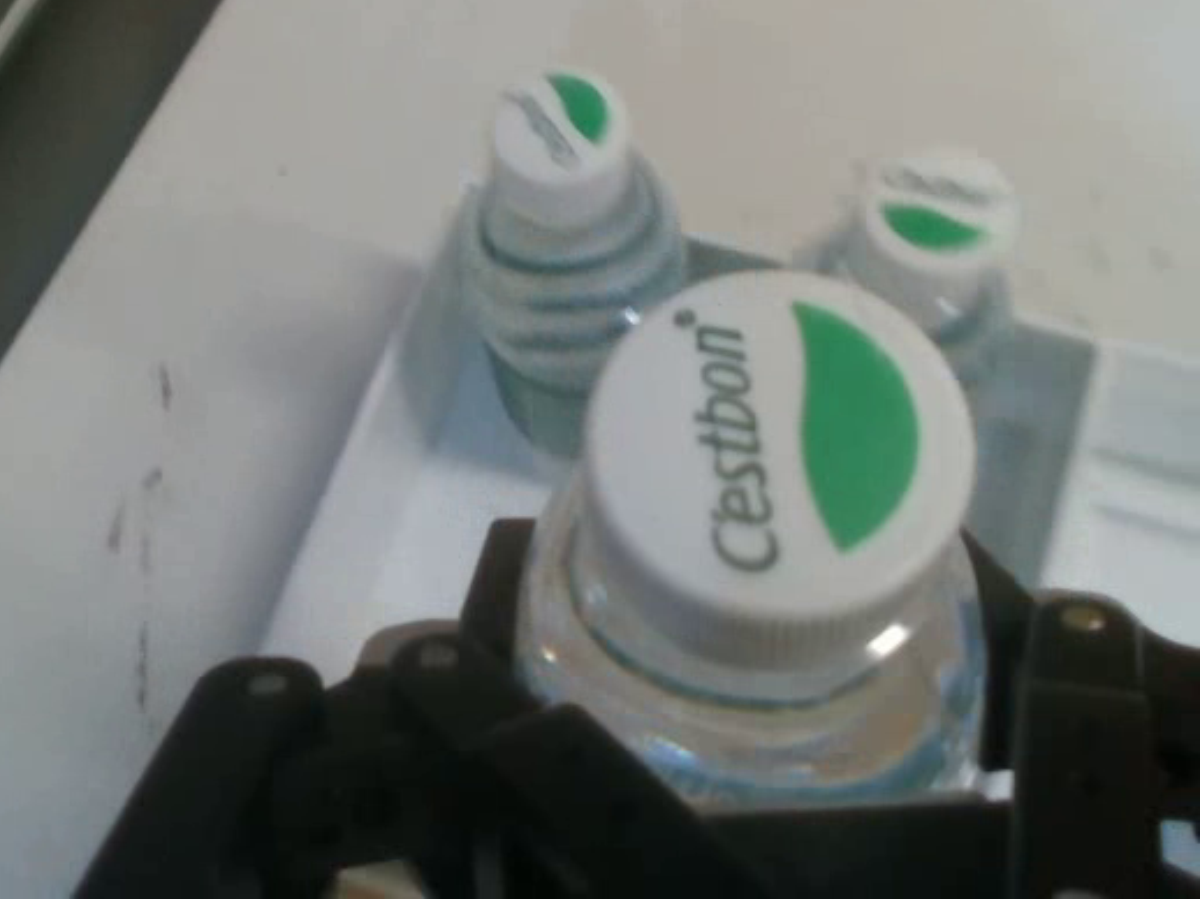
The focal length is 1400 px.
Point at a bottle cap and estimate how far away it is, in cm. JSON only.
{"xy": [774, 487], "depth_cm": 12.5}
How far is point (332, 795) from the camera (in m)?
0.125
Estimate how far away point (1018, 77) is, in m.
0.517
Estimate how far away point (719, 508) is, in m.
0.124
